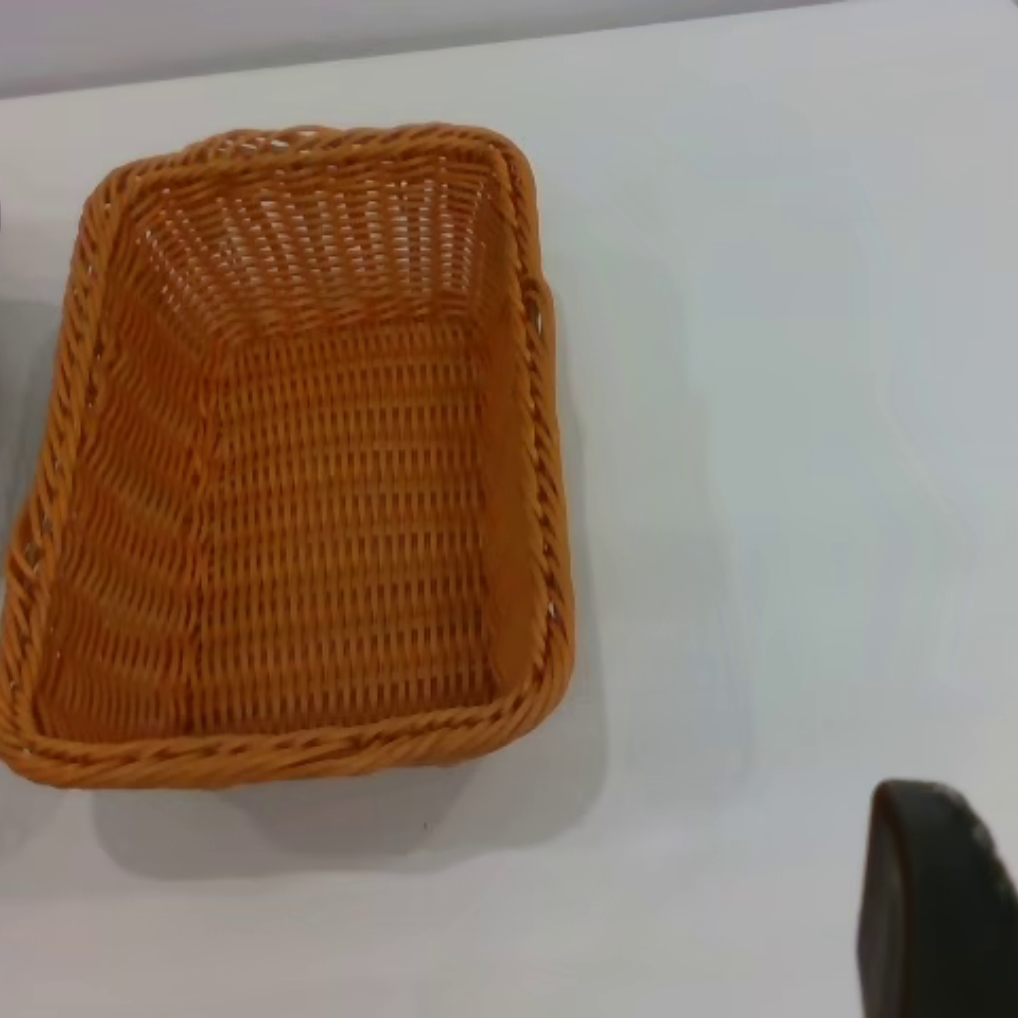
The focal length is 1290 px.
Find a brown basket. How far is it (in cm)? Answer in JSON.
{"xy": [287, 560], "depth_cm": 54.3}
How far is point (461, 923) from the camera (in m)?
0.46
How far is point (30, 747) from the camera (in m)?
0.41
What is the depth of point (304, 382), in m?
0.60
